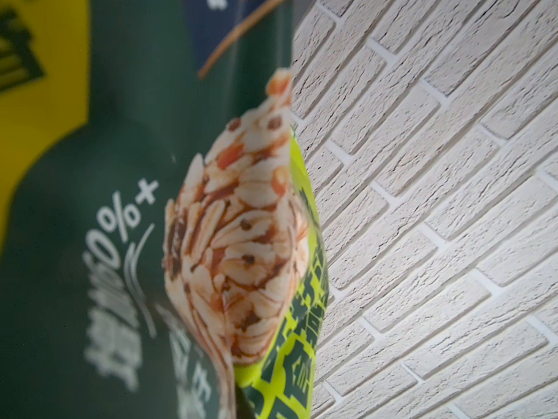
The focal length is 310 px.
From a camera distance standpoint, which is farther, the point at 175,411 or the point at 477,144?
the point at 477,144

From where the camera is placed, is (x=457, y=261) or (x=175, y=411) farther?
(x=457, y=261)

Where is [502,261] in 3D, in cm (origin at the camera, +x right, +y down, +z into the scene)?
(31.1, 7.2, 53.7)

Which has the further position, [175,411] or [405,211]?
[405,211]

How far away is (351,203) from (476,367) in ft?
1.018

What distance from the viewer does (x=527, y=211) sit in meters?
0.522

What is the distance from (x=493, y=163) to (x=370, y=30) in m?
0.244

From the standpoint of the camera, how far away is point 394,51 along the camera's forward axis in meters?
0.512

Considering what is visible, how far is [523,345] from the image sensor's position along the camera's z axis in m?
0.552

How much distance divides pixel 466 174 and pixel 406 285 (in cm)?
17.5

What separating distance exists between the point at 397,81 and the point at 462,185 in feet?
0.549

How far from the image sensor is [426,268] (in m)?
0.555

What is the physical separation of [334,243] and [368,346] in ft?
0.597

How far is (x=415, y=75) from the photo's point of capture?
51.3cm

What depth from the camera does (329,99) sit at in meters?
0.535

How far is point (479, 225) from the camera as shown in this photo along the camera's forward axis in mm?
534

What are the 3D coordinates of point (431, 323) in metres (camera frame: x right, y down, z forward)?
(0.236, 0.173, 0.567)

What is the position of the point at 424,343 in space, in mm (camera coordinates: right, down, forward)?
(230, 208, 574)

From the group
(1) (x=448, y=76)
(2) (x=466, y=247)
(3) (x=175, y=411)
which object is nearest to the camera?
(3) (x=175, y=411)

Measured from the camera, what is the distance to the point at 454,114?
51.4 cm

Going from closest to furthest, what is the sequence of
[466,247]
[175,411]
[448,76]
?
1. [175,411]
2. [448,76]
3. [466,247]

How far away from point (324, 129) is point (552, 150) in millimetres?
285

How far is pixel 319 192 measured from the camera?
557 millimetres
